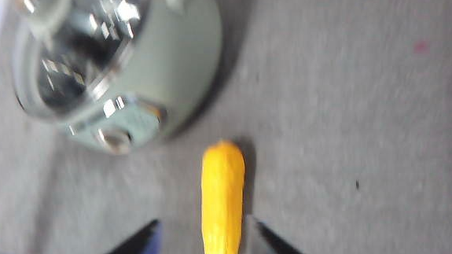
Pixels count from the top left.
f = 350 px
### If the fingertips moved straight toward the corn and could travel 100 millimeters, would they fall short of it?
A. Yes B. No
A

### Judging by the picture, is the gripper right of the pot at (189, 59) or left of it?
A. left B. right
B

### To get to the corn, what vertical direction in the photo does the pot at (189, 59) need to move in?
A. down B. up
A

